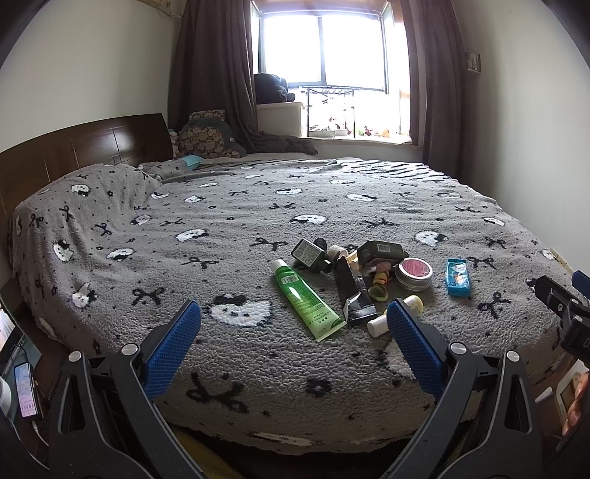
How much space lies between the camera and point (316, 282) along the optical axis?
371 mm

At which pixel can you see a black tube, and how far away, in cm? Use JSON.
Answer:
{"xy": [350, 290], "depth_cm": 30.6}

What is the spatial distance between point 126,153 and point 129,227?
0.850 m

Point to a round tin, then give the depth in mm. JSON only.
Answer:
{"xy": [413, 273], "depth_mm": 333}

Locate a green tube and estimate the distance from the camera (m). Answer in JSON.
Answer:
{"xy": [305, 296], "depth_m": 0.329}

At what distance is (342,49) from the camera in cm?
185.9

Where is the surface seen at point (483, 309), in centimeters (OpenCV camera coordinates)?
(30.4, 11.8, 25.9)

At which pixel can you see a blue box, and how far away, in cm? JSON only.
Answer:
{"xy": [457, 276], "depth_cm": 32.3}

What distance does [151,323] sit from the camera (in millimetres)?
288

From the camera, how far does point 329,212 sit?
24.83 inches

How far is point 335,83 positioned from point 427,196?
2043 millimetres

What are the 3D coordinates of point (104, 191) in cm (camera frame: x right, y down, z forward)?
(-72.3, -17.3, 62.2)

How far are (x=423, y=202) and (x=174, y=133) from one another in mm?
1814

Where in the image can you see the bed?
(184,368)

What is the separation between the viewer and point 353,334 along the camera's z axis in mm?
271

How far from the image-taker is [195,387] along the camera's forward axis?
222 millimetres

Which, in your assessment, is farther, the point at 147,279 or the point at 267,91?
the point at 267,91

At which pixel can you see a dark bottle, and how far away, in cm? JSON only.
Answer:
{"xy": [379, 252], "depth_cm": 35.1}

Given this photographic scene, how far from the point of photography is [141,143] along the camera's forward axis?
1.209m

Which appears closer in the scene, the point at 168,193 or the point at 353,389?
the point at 353,389

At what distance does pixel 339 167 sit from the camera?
1.160 m

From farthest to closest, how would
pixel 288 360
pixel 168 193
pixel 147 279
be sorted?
pixel 168 193
pixel 147 279
pixel 288 360

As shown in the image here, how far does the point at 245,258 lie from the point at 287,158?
4.053 ft
